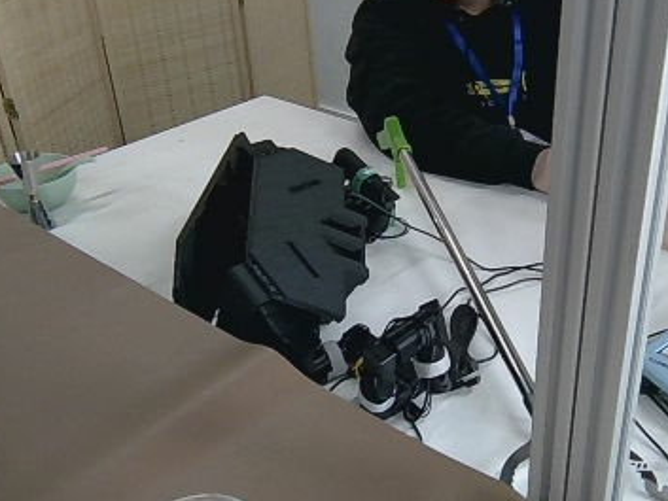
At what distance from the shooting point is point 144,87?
232.1cm

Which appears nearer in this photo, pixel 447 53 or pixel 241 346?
pixel 241 346

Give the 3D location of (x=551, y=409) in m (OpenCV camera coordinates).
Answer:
(0.145, 0.106, 0.571)

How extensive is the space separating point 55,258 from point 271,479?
0.492 meters

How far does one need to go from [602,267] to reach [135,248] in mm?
914

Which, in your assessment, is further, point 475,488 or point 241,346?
point 241,346

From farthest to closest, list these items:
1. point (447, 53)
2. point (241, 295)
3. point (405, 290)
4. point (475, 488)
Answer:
1. point (447, 53)
2. point (405, 290)
3. point (241, 295)
4. point (475, 488)

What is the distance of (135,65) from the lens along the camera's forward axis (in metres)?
2.285

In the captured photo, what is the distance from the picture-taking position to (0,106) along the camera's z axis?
1.904 metres

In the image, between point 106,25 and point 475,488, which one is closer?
point 475,488

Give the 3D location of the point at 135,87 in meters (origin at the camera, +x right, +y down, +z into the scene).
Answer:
(-0.500, -0.409, 2.304)

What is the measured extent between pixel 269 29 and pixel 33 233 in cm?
158.8

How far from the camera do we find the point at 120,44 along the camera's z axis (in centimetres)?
223.6

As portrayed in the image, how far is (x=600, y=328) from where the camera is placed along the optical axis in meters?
0.515

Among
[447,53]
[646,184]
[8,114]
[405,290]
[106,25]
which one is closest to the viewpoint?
[646,184]

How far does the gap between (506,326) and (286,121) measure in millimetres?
785

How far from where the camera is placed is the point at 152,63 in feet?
7.604

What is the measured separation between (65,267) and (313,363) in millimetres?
323

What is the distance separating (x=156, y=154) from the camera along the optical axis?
1.607 m

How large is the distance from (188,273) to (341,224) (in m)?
0.194

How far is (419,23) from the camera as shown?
1.621 m

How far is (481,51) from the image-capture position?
64.00 inches

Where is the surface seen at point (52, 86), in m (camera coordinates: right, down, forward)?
(-0.626, -0.364, 2.044)
